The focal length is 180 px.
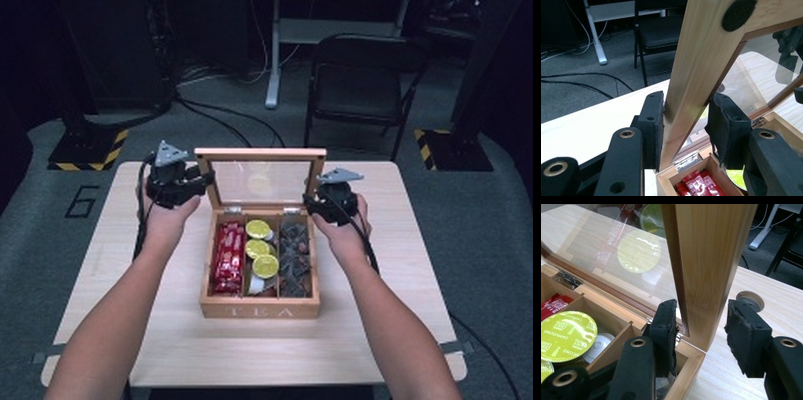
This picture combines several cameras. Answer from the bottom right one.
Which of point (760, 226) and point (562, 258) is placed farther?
point (760, 226)

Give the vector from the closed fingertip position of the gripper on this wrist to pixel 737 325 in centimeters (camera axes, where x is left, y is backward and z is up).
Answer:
(-1.3, 2.8, -0.3)

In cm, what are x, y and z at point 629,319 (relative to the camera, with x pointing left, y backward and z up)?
(4.3, -18.5, -1.8)

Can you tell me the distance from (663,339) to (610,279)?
0.498ft

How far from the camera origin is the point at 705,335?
0.429 ft

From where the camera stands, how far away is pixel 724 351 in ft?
0.796

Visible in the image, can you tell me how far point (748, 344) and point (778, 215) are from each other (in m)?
2.036

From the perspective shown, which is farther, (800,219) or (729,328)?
(800,219)

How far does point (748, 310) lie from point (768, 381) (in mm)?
33

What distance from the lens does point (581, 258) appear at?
20.9 cm

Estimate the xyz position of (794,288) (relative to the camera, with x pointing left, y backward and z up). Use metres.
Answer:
(-0.238, -0.325, 0.026)

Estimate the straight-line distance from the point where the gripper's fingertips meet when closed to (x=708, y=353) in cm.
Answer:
14.7

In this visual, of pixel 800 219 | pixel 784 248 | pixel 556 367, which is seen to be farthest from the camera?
pixel 784 248

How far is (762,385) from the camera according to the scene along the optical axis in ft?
0.699

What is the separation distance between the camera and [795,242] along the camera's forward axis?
83.2 centimetres

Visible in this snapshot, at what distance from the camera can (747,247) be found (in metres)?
1.535

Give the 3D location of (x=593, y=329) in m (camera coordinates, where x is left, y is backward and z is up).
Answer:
(0.077, -0.183, -0.027)

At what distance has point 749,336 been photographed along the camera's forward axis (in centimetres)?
7.2

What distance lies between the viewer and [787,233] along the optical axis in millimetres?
1738

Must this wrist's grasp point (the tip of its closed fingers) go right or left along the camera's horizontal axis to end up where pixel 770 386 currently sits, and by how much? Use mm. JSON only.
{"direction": "right", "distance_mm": 20}

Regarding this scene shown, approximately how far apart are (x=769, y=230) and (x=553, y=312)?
6.573 feet

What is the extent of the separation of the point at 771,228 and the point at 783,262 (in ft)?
1.768

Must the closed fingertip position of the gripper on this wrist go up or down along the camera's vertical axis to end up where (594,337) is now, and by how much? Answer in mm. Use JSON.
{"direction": "down", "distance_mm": 26}

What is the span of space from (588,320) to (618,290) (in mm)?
44

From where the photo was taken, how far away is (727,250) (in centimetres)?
6.0

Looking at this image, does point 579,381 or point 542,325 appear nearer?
point 579,381

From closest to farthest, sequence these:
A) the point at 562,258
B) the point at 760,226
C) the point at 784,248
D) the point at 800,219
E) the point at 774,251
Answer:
the point at 562,258 < the point at 800,219 < the point at 784,248 < the point at 774,251 < the point at 760,226
